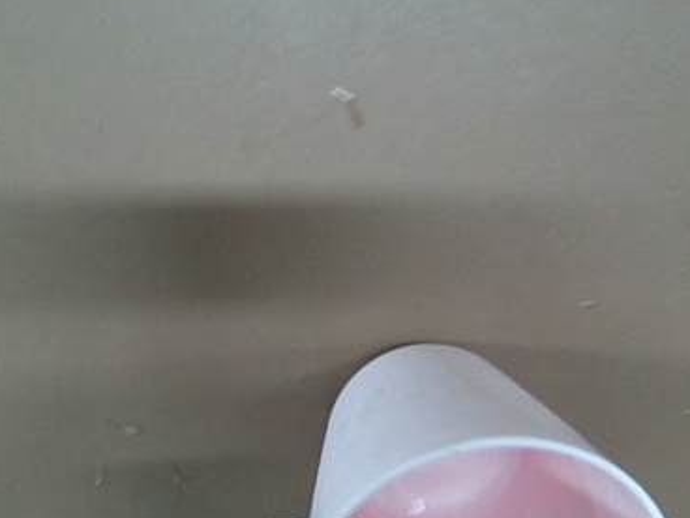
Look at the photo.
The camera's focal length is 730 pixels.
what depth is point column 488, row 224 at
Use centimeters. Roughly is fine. 20cm.
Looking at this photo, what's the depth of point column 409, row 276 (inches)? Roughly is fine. 8in.
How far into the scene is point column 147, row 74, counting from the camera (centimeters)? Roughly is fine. 19cm.
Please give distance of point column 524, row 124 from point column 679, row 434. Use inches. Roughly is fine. 4in.
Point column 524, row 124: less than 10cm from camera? No.
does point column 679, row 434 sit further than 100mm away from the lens Yes.
